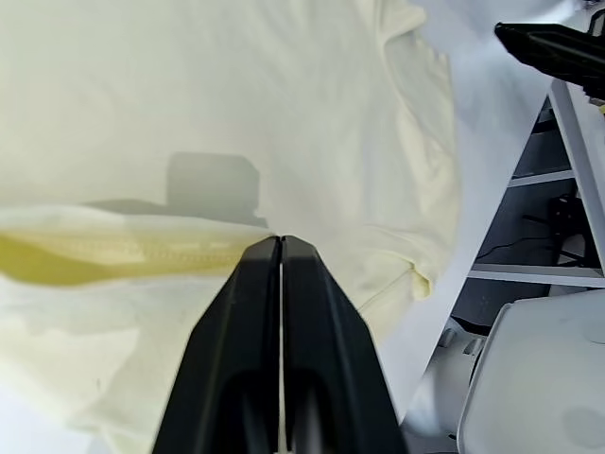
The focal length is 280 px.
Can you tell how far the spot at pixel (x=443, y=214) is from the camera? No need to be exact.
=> 27 cm
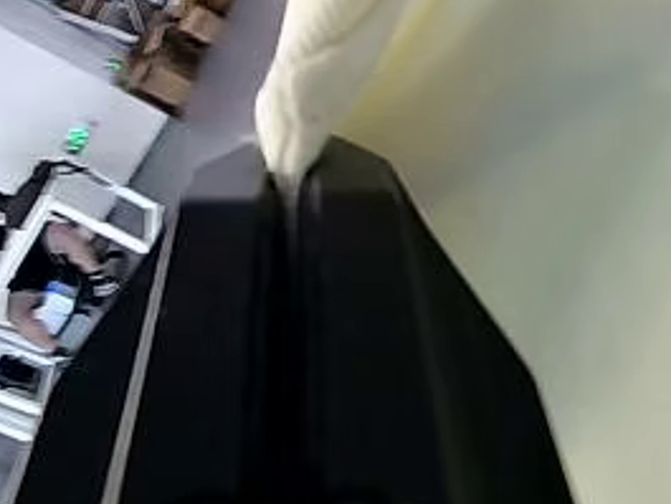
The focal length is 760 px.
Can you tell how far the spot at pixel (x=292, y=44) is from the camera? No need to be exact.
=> 7 cm
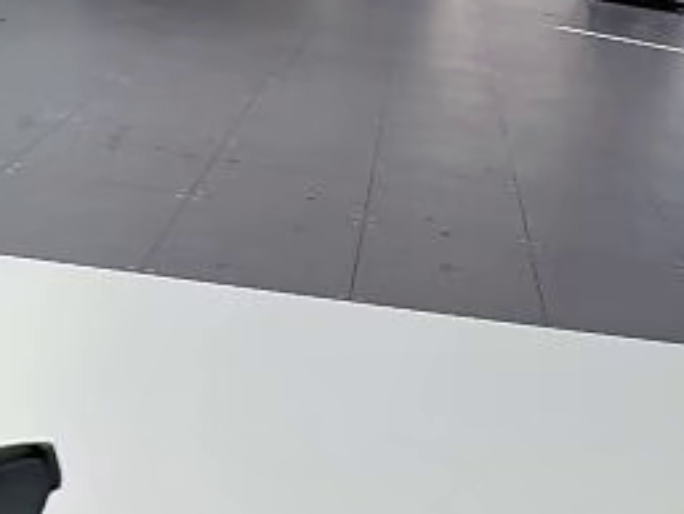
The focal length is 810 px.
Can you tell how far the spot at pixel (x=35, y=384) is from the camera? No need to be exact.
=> 36 cm
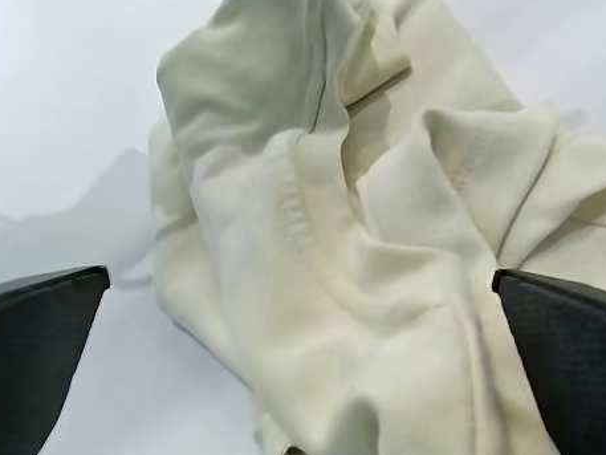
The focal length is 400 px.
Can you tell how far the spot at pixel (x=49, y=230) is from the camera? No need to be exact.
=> 25 cm
